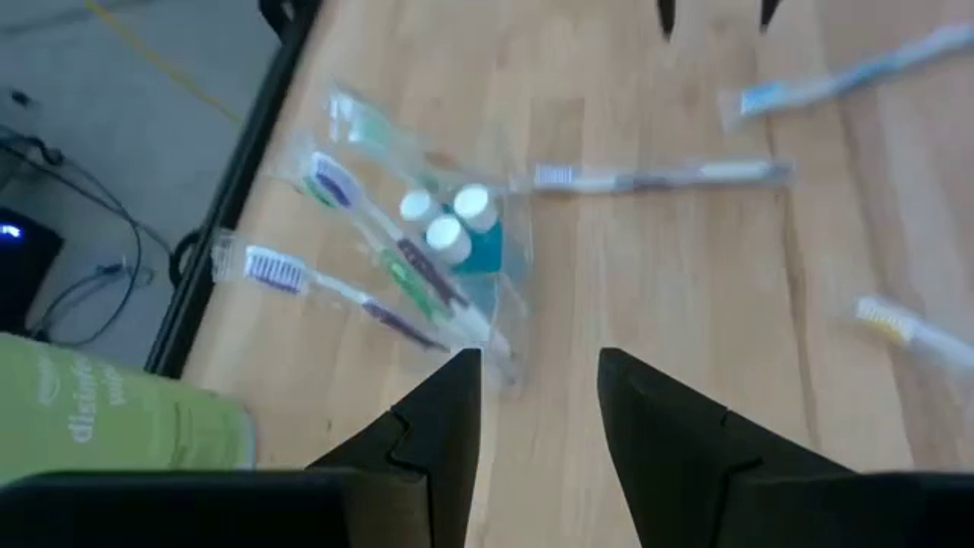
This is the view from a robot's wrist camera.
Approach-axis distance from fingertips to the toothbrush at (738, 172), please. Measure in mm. 269 millimeters.
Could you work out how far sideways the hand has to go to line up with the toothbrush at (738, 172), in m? Right by 0.171 meters.
